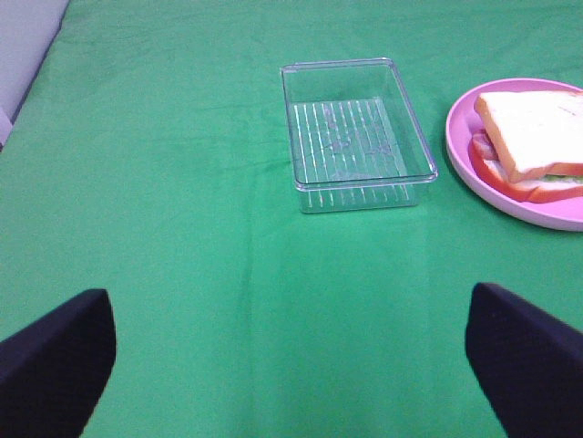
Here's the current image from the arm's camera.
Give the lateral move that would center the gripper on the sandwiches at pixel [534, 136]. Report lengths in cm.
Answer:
Right: 25.1 centimetres
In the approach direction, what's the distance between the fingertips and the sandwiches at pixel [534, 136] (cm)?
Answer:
34.3 centimetres
